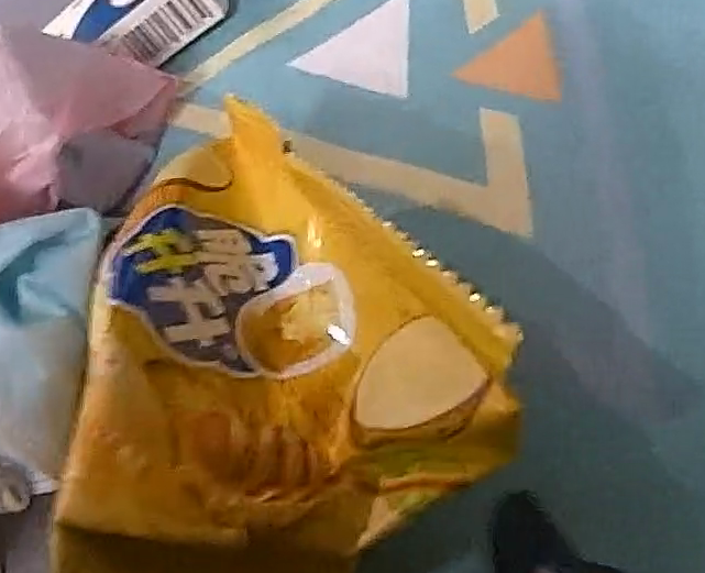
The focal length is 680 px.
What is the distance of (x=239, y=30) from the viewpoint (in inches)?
8.83

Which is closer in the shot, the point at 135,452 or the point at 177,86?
the point at 135,452

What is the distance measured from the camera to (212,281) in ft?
0.367

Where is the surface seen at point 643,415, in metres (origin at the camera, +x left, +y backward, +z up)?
(-0.061, -0.130, -0.026)

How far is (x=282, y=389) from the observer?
0.100 m

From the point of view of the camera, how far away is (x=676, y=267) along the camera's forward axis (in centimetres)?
14.0

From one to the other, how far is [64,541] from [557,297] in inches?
4.45

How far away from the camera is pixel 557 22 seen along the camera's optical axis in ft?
0.583

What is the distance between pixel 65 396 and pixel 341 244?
0.079m

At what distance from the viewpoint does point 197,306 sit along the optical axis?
0.349 feet

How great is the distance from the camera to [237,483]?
88 millimetres

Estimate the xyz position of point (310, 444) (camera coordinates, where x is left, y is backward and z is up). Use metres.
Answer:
(0.006, -0.095, -0.022)

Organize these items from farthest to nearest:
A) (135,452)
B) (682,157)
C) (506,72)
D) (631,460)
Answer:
(506,72), (682,157), (631,460), (135,452)

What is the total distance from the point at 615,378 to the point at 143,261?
0.098 meters

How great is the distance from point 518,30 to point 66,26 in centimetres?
16.5

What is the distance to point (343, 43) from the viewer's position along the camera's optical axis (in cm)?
20.3

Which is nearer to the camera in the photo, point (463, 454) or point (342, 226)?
point (463, 454)

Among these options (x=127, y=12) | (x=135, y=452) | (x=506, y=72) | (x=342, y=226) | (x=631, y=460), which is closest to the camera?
(x=135, y=452)

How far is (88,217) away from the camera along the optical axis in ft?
0.482

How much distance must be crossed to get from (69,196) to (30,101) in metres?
0.030

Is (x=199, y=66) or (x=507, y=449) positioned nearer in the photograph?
(x=507, y=449)

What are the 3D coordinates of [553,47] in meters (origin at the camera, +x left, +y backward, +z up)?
(-0.058, -0.175, 0.066)

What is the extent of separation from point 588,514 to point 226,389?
0.261ft
